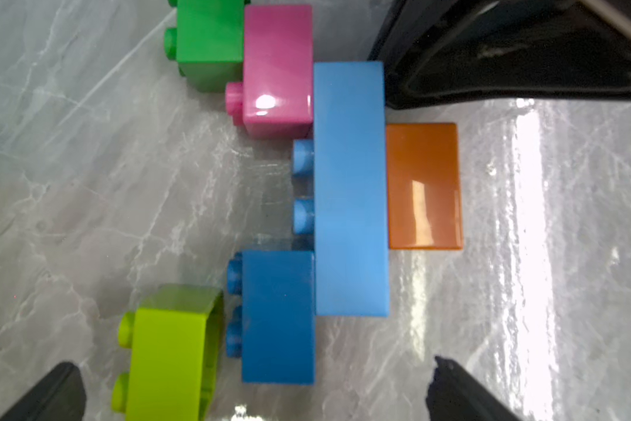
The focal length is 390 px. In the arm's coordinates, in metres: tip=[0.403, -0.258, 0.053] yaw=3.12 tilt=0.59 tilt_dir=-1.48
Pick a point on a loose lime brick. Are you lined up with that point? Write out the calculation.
Loose lime brick: at (170, 366)
Going straight down, the gripper lands at: (261, 368)
Error right in the picture ≈ -0.024 m
Error up in the picture ≈ 0.000 m
Picture right, in the arm's axes = (cos(yaw), sin(yaw)) = (cos(3.12), sin(3.12)) = (-1.000, 0.022)
Picture up, in the arm's axes = (-sin(yaw), cos(yaw)) = (-0.022, -1.000)
Move = error right × picture right + error up × picture up = -0.024 × (-1.000, 0.022) + 0.000 × (-0.022, -1.000) = (0.024, -0.001) m
New position = tip + move = (0.403, -0.258) + (0.024, -0.001) = (0.427, -0.259) m
Distance to move = √(0.024² + (-0.001)²) = 0.024 m
Lined up (within 0.02 m)? 0.024 ≥ 0.02, so no
